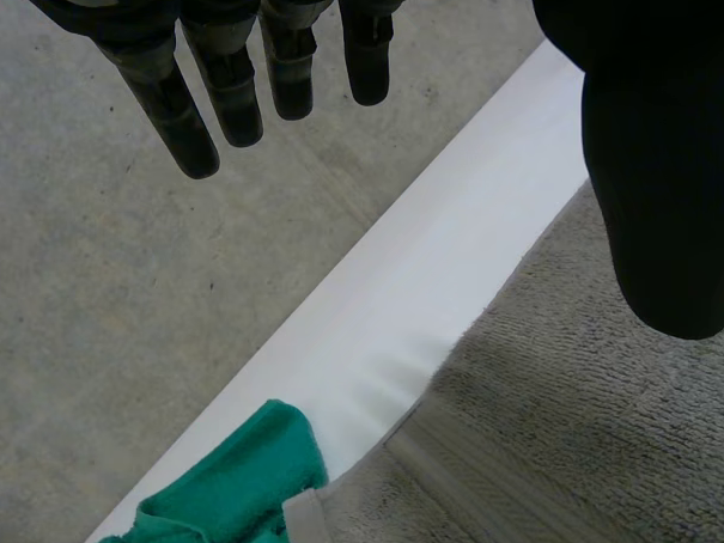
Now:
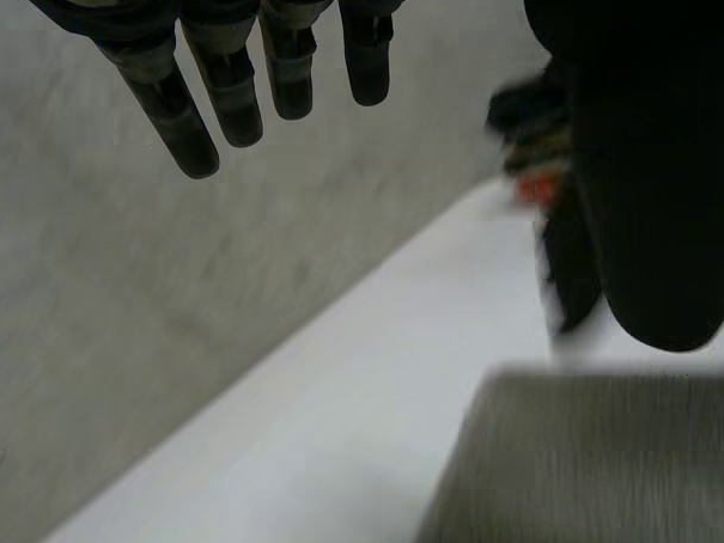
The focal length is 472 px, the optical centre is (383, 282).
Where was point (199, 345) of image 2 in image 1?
[350, 174]
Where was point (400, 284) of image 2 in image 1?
[539, 78]
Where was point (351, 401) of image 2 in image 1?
[524, 162]
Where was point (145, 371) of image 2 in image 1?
[309, 201]
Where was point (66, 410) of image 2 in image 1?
[253, 238]
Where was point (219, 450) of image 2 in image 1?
[396, 244]
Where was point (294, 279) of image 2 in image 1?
[426, 102]
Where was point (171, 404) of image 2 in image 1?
[336, 231]
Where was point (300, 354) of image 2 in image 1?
[449, 164]
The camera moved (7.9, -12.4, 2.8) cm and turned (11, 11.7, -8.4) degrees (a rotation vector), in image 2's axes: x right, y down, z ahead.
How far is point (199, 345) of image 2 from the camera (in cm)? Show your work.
Same point in image 1: (350, 174)
Lens distortion: small
Corrected for the turn = (350, 174) rotated by (-11, -11.7, 8.4) degrees = (262, 254)
Shift in y = 254 - 345 = -91 px
Pixels from centre = 254 - 282 = -28 px
Depth = (focal length * move down - pixels from centre * move ahead) / shift = (472 * (-12.4) - (-28) * 2.8) / (-91) = (-5852.8 - (-78.4)) / (-91) = -5774.4 / (-91) = 63.5 cm
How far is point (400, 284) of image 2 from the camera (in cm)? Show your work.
Same point in image 1: (539, 78)
Lens distortion: small
Corrected for the turn = (539, 78) rotated by (-11, -11.7, 8.4) degrees = (451, 201)
Shift in y = 201 - 284 = -83 px
Pixels from centre = 201 - 282 = -81 px
Depth = (focal length * move down - pixels from centre * move ahead) / shift = (472 * (-12.4) - (-81) * 2.8) / (-83) = (-5852.8 - (-226.8)) / (-83) = -5626 / (-83) = 67.8 cm
